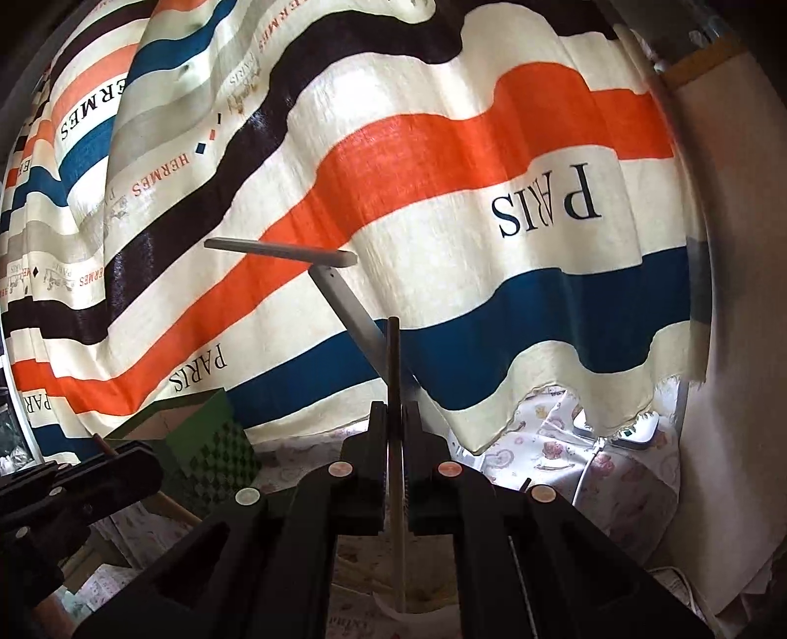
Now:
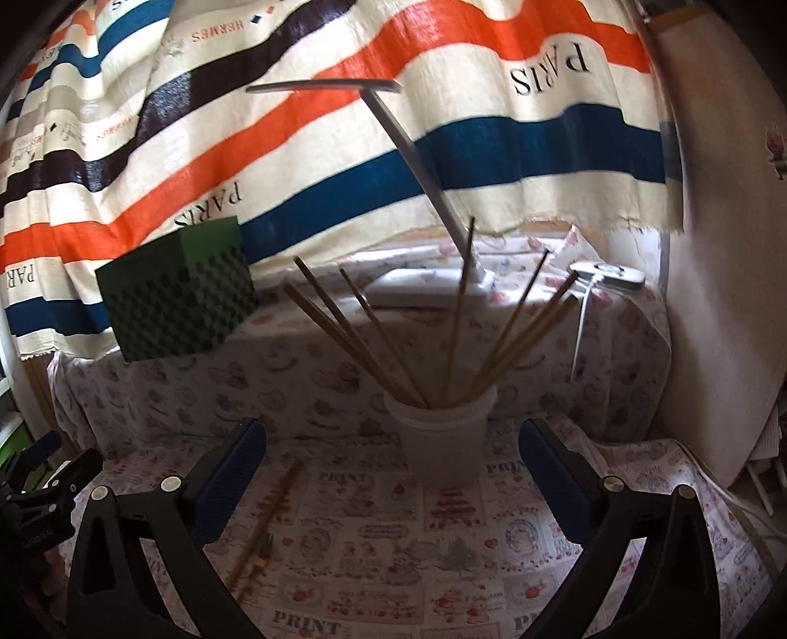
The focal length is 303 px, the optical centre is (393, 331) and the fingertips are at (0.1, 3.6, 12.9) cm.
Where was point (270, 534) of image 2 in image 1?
out of view
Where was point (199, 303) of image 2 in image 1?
[201, 495]
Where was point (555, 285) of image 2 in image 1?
[554, 453]
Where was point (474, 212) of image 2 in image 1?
[450, 423]
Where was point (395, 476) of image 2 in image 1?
[392, 626]
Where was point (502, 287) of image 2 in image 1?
[495, 462]
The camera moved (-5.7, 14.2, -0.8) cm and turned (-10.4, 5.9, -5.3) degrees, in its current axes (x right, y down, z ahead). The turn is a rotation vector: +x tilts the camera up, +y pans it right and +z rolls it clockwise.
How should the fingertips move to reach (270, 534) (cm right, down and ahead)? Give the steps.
In image 1: out of view, so can't triangulate
Estimated depth: about 21.7 cm
Right of the camera: about -11.5 cm
Down from the camera: about 18.9 cm
Offset = (right, down, depth) - fingertips = (-11.5, 18.9, 21.7) - (0.1, 3.6, 12.9) = (-11.6, 15.3, 8.8) cm
Is that point where the fingertips would close? no
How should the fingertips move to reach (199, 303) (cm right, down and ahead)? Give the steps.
In image 1: (201, 495)
Lens distortion: too large to triangulate
Estimated depth: about 25.5 cm
Right of the camera: about -19.3 cm
Down from the camera: about -2.8 cm
Offset = (right, down, depth) - fingertips = (-19.3, -2.8, 25.5) - (0.1, 3.6, 12.9) = (-19.4, -6.4, 12.6) cm
Is that point where the fingertips would close? no
